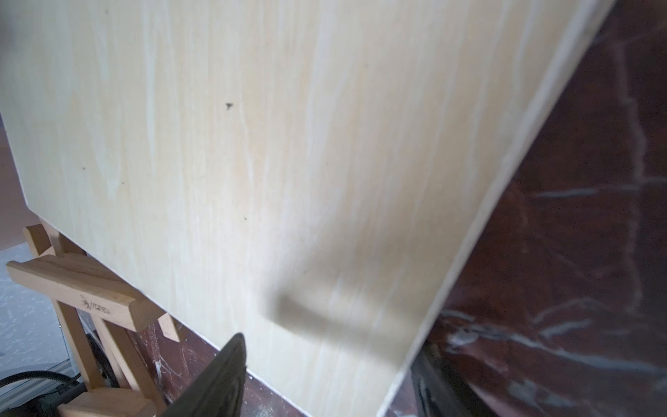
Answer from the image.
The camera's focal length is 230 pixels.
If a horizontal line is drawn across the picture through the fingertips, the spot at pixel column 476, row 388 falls below it.
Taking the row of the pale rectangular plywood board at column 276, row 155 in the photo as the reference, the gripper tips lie below it.
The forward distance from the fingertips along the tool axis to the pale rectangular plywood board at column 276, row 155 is 18 millimetres.
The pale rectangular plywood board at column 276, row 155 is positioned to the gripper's left.
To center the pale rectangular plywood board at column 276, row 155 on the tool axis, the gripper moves 18 millimetres left and 67 millimetres up.
